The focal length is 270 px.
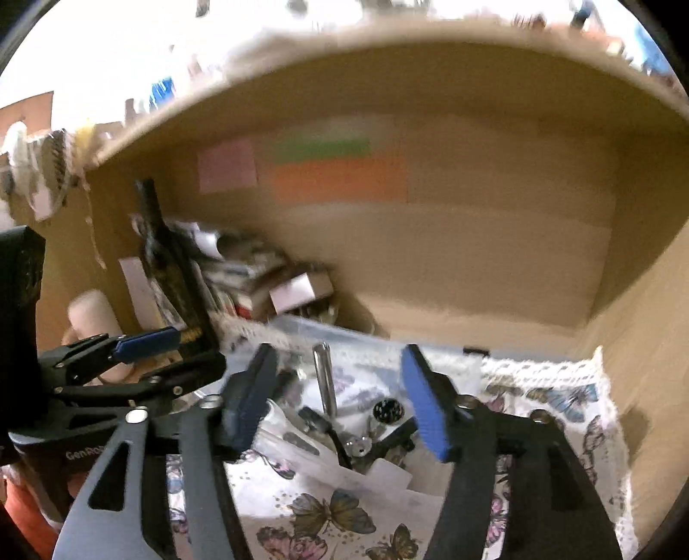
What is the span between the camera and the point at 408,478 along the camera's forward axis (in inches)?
7.07

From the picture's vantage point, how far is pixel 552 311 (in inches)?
11.84

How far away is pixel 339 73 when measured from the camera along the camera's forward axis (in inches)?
5.69

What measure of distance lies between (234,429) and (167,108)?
0.234 m

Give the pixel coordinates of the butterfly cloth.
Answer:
(560, 400)

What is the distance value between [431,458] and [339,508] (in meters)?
0.104

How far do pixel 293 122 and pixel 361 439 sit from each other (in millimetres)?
414

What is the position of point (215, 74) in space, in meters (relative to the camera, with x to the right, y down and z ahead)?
(-0.083, -0.143, 0.123)

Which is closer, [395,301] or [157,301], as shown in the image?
[157,301]

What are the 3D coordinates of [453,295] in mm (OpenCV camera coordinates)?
(166, 14, 361)

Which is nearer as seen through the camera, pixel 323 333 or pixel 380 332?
pixel 323 333

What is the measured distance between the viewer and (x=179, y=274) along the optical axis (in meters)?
0.321

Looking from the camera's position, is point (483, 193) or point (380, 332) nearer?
point (483, 193)

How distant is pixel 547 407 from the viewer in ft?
0.747

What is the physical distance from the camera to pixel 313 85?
0.169m

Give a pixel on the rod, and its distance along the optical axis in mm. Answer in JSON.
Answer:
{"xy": [323, 379], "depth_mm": 245}

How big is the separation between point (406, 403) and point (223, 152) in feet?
1.567

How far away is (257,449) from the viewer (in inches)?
9.27

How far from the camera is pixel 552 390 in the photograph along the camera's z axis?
0.242 m
